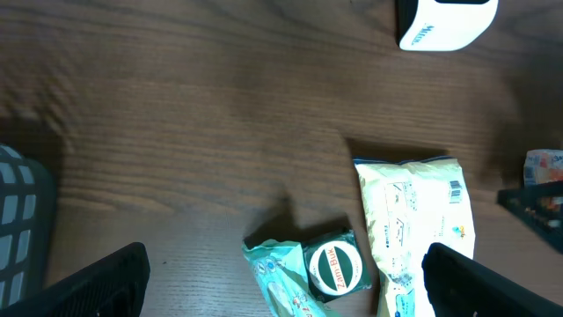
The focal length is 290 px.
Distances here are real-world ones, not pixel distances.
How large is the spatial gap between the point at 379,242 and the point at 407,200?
0.05 m

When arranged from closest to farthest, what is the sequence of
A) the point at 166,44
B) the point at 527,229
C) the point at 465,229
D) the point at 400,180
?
the point at 400,180
the point at 465,229
the point at 166,44
the point at 527,229

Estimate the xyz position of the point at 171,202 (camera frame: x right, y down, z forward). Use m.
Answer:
(-0.120, 0.046, 0.307)

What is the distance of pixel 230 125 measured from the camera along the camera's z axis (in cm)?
32.0

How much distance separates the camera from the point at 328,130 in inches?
13.02

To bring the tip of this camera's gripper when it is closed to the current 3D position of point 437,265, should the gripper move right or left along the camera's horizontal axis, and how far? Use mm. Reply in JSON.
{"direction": "right", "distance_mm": 46}

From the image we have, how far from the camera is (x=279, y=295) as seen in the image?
0.874ft

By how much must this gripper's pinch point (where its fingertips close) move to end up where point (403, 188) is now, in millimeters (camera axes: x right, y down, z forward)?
(115, -5, 178)

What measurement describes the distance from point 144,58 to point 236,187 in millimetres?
177

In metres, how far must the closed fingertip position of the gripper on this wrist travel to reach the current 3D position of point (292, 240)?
0.23

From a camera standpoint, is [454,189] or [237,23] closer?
[454,189]

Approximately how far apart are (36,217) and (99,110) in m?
0.12

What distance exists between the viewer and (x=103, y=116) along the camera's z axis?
0.31m

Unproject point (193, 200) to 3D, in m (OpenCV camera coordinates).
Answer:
(-0.097, 0.045, 0.309)

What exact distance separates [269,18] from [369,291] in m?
0.34

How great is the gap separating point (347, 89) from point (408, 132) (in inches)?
3.55

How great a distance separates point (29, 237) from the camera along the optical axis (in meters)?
0.25

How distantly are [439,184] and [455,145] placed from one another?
3.43 inches

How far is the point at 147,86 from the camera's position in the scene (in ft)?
1.03

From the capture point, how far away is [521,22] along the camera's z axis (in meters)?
0.37

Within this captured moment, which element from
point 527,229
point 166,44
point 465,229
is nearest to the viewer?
point 465,229

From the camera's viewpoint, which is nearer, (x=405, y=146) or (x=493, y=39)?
(x=405, y=146)

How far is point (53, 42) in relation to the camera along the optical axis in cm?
30.7

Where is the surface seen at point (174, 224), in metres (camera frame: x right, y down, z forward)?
(-0.117, 0.070, 0.305)

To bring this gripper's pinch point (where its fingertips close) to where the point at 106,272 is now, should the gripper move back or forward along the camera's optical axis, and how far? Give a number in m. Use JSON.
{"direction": "back", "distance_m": 0.018}

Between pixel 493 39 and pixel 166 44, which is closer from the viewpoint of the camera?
pixel 166 44

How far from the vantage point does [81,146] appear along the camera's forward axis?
30.2 cm
